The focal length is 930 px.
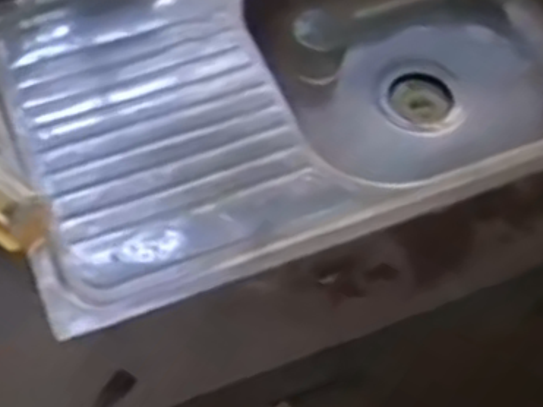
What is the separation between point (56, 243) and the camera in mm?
896

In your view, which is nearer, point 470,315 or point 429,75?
point 470,315

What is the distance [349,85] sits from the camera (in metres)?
1.198

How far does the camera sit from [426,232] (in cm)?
91.6

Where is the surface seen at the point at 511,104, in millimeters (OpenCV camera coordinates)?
(292, -121, 1164)

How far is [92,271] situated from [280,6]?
0.433m

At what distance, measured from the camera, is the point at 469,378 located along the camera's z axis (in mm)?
1006

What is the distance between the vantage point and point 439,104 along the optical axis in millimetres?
1181

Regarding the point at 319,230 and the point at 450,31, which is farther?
the point at 450,31

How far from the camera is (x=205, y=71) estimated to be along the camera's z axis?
1.056 m

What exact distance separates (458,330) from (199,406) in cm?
28.0

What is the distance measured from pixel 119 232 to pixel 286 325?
19.8 centimetres

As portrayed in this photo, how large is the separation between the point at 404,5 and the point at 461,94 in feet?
0.520

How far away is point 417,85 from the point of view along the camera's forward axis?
119.8cm

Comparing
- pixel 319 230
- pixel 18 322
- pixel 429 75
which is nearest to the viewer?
pixel 18 322

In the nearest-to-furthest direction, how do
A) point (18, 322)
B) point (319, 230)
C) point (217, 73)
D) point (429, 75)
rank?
point (18, 322)
point (319, 230)
point (217, 73)
point (429, 75)

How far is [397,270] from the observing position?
89.2 centimetres

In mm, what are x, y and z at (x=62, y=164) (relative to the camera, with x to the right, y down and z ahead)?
(-219, -41, 964)

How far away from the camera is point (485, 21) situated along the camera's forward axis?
1.264 meters

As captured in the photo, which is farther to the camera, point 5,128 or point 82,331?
point 5,128

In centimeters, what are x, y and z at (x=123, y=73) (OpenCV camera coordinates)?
(-17.4, -15.3, 108.8)

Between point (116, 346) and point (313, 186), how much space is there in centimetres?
25.8

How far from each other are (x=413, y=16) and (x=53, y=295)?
666 mm
